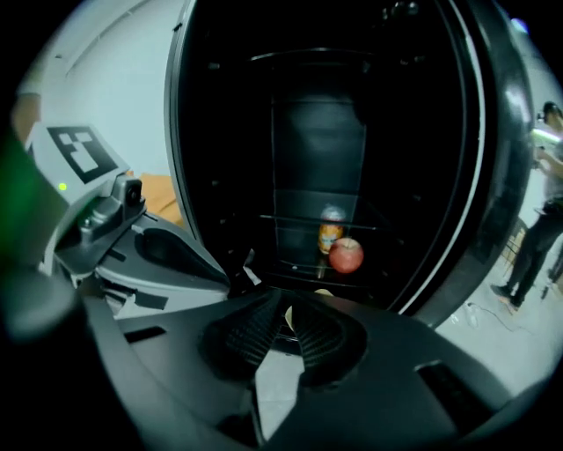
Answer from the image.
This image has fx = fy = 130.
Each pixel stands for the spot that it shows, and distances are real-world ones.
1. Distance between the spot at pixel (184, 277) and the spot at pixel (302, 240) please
It comes to 41.8 centimeters.
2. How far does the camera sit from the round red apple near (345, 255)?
The depth is 24.9 centimeters.
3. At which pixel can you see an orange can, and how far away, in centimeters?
(331, 230), 30.0 centimeters
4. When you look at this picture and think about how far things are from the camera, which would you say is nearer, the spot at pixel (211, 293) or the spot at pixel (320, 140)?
The spot at pixel (211, 293) is nearer the lens.
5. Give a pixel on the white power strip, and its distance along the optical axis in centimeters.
I don't see a white power strip.
